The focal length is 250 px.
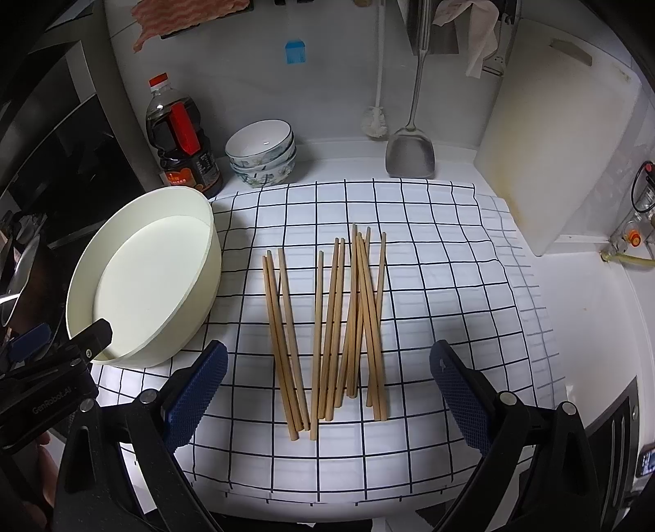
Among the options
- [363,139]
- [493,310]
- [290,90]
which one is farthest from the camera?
[363,139]

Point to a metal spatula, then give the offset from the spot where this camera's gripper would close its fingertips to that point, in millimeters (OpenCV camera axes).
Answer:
(409, 152), offset (137, -254, 248)

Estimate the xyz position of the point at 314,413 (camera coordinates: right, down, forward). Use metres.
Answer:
(-0.016, 0.141, 0.240)

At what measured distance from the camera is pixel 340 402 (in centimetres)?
24.5

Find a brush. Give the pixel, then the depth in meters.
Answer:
(377, 119), 0.394 meters

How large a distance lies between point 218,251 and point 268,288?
0.08m

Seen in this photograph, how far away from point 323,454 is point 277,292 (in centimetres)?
20.2

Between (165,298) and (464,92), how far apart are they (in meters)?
0.62

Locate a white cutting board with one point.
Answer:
(565, 135)

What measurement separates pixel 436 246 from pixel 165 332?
1.202 ft

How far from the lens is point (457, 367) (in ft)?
0.27

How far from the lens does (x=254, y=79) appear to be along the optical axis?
12.70 inches

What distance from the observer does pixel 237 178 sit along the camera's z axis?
0.46 m

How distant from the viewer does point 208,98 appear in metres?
0.34

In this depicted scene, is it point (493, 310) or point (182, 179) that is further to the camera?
point (182, 179)

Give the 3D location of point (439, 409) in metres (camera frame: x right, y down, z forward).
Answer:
(0.123, 0.144, 0.234)

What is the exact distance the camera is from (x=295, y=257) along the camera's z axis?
0.35 meters

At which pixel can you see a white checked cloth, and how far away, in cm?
(430, 287), 31.7 cm

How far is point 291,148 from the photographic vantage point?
1.213ft

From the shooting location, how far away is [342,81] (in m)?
0.34

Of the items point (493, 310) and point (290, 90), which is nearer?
point (493, 310)
